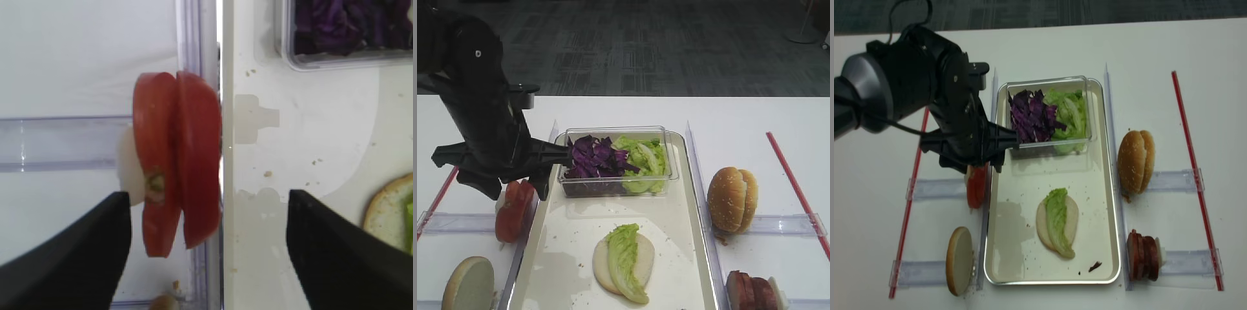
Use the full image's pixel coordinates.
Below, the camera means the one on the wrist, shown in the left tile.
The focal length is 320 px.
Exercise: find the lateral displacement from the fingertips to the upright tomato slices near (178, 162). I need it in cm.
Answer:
left: 1.4 cm
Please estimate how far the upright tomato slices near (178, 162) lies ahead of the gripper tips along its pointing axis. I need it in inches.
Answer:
1.1 in
